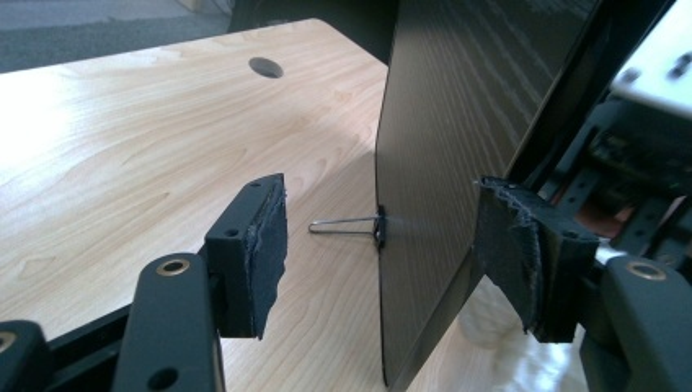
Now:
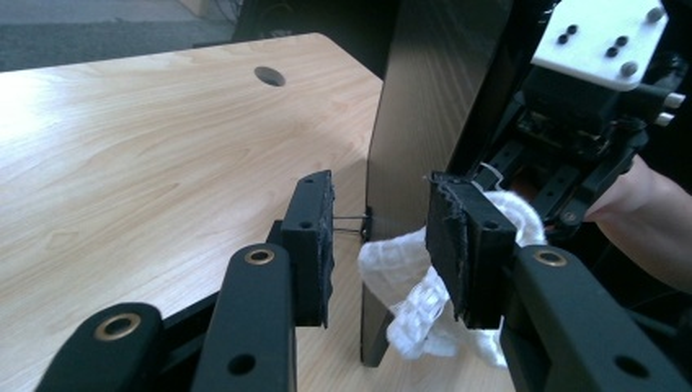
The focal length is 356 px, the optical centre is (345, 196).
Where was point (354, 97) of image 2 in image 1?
[358, 85]
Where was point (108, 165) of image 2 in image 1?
[89, 177]
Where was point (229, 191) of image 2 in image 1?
[226, 198]
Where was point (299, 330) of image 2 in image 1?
[311, 352]
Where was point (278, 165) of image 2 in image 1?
[279, 165]
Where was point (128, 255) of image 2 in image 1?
[114, 279]
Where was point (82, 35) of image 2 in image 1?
[75, 37]
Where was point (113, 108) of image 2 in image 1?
[94, 113]
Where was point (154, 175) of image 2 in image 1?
[141, 185]
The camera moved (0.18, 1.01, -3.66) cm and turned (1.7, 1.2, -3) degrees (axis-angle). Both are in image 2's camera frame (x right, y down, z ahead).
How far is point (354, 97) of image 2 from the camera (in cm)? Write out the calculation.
Same point in image 1: (358, 85)
Lens distortion: small
With the camera's turn undone = (358, 85) rotated by (-1.7, -1.2, 3) degrees = (356, 97)
Shift in x = 356 - 354 = 2 px, too small to triangulate
Depth by eye: about 61.0 cm
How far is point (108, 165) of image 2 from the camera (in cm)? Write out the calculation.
Same point in image 1: (89, 177)
Lens distortion: small
With the camera's turn undone = (89, 177) rotated by (-1.7, -1.2, 3) degrees = (79, 174)
Shift in x = 79 - 108 = -29 px
Pixels from centre = 79 - 345 = -266 px
Depth = (focal length * move right - pixels from centre * move ahead) / shift = (356 * 0.18 - (-266) * (-3.66)) / (-29) = (64.08 - 973.56) / (-29) = -909.48 / (-29) = 31.4 cm
